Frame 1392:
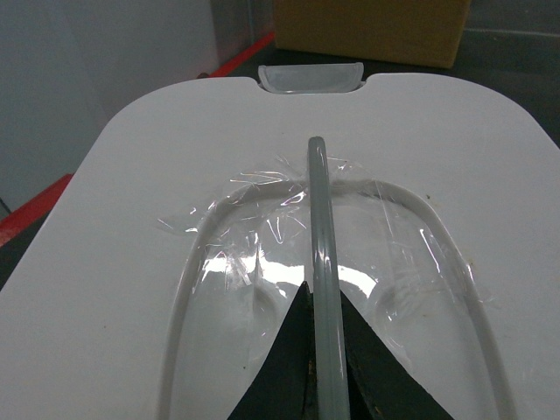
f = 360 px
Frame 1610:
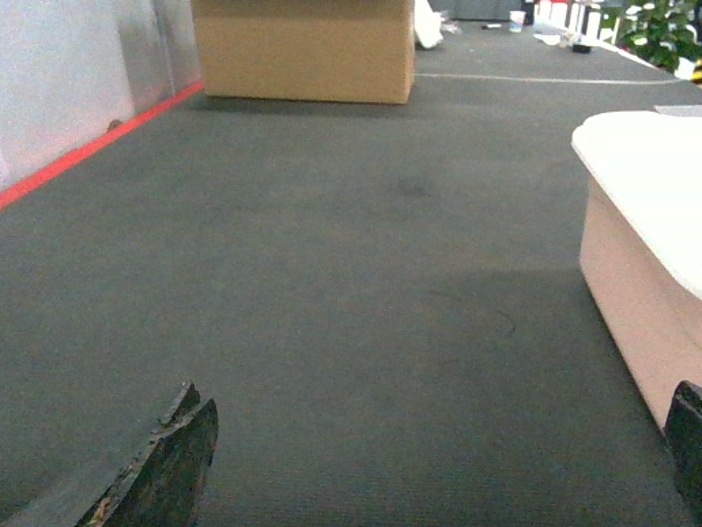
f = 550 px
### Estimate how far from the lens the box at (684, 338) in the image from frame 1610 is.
31.0 centimetres or so.

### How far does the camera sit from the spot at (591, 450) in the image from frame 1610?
35.6 centimetres or so.

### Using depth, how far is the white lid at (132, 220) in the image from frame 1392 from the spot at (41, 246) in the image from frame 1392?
Approximately 3.5 centimetres.

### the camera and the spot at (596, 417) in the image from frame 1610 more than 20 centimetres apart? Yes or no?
yes

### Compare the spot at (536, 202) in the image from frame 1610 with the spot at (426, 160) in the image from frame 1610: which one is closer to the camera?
The nearer one is the spot at (536, 202) in the image from frame 1610.

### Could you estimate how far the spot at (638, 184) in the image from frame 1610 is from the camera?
Close to 35.7 centimetres.

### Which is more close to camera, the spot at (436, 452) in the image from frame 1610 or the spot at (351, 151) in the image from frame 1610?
Pretty sure it's the spot at (436, 452) in the image from frame 1610.

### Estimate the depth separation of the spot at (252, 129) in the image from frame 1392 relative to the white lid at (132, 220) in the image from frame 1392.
3.6 centimetres farther.

